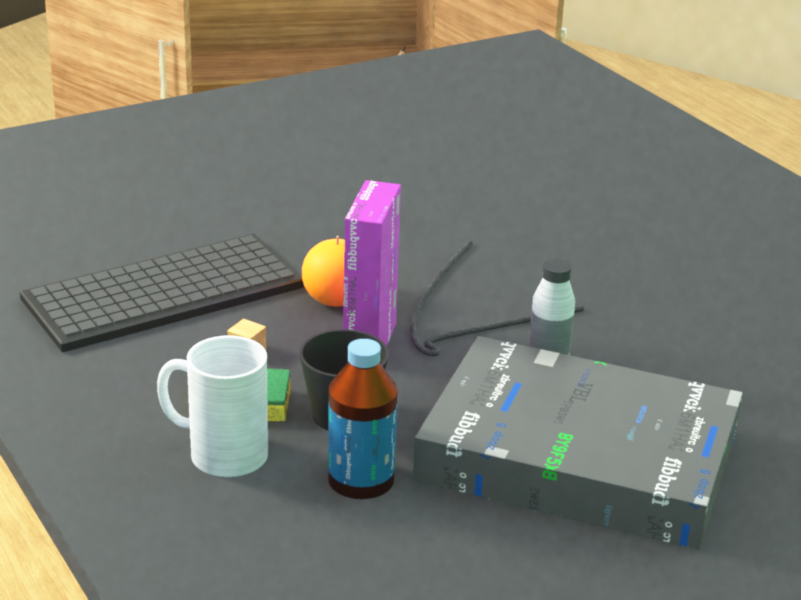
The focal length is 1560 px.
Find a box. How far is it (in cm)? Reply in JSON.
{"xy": [372, 260], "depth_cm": 163.4}
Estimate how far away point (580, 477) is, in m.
1.456
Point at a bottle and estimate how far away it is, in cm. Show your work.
Location: (553, 308)
Opposite edges: (549, 350), (558, 259)
Size in pixels = √((558 - 549)² + (350 - 259)²) = 91 px
Actual size ≈ 9.9 cm
Depth = focal length · actual size / size in pixels = 1560 · 9.9 / 91 = 169.7 cm
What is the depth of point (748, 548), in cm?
145.3
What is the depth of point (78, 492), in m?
1.494
